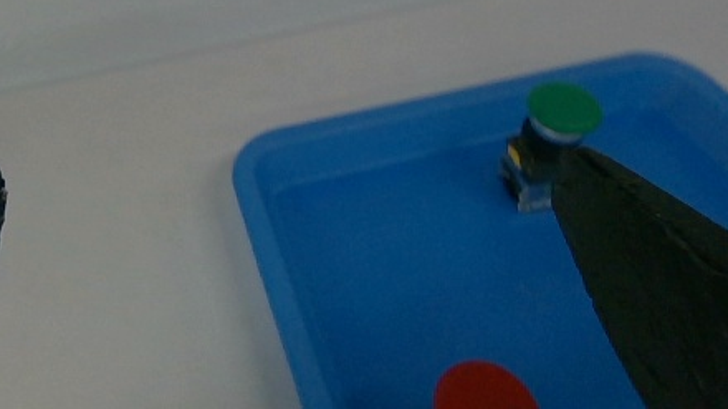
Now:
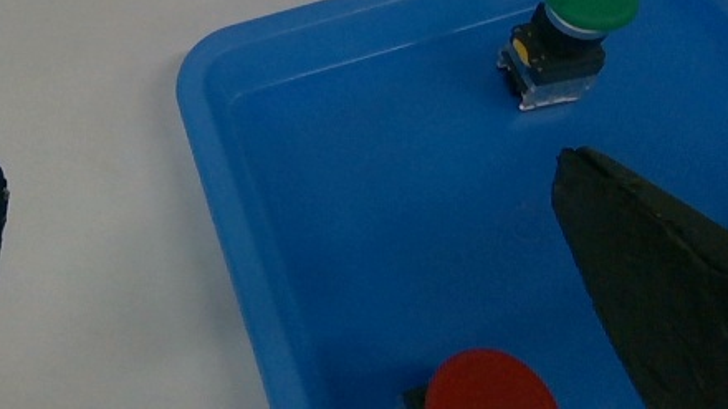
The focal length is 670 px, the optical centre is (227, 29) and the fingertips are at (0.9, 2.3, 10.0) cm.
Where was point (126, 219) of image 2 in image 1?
[185, 283]
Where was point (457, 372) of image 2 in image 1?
[456, 380]
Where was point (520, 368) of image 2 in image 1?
[509, 373]
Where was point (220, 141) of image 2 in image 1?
[269, 216]
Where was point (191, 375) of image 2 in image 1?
out of view
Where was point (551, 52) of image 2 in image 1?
[538, 156]
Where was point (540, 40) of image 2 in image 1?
[528, 147]
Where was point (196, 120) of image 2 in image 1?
[248, 200]
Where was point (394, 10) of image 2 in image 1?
[411, 124]
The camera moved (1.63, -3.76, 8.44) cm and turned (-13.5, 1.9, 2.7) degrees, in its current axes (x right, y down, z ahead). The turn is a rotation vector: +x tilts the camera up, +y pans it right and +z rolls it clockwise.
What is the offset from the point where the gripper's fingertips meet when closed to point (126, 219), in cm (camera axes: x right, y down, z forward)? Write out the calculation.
Same point in image 1: (185, 283)
Lens distortion: small
Without the rotation = (185, 283) rotated by (13.5, -1.9, -2.7) degrees = (173, 117)
Disparity in y = 117 - 219 = -102 px
Pixels from centre = 117 - 29 = 88 px
Depth = (focal length × move down - pixels from centre × move ahead) / disparity = (670 × (-3.76) - 88 × 8.44) / (-102) = (-2519.2 - 742.72) / (-102) = -3261.92 / (-102) = 32.0 cm
Right of the camera = (x - centre x) × depth / focal length = (126 - 227) × 32.0 / 670 = -4.8 cm
Down from the camera = (y - centre y) × depth / focal length = (219 - 29) × 32.0 / 670 = 9.1 cm
From the fingertips = (right, down, depth) - fingertips = (-4.8, 9.1, 32.0) - (0.9, 2.3, 10.0) = (-5.7, 6.8, 22.0) cm
Would closing now pinch that exact spot? no
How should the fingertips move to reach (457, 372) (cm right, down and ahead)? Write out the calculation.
Same point in image 1: (456, 380)
Lens distortion: small
Without the rotation = (456, 380) rotated by (13.5, -1.9, -2.7) degrees = (424, 186)
Disparity in y = 186 - 372 = -186 px
Pixels from centre = 186 - 29 = 157 px
Depth = (focal length × move down - pixels from centre × move ahead) / disparity = (670 × (-3.76) - 157 × 8.44) / (-186) = (-2519.2 - 1325.08) / (-186) = -3844.28 / (-186) = 20.7 cm
Right of the camera = (x - centre x) × depth / focal length = (457 - 227) × 20.7 / 670 = 7.1 cm
Down from the camera = (y - centre y) × depth / focal length = (372 - 29) × 20.7 / 670 = 10.6 cm
From the fingertips = (right, down, depth) - fingertips = (7.1, 10.6, 20.7) - (0.9, 2.3, 10.0) = (6.2, 8.3, 10.7) cm
Would closing now pinch that exact spot? no
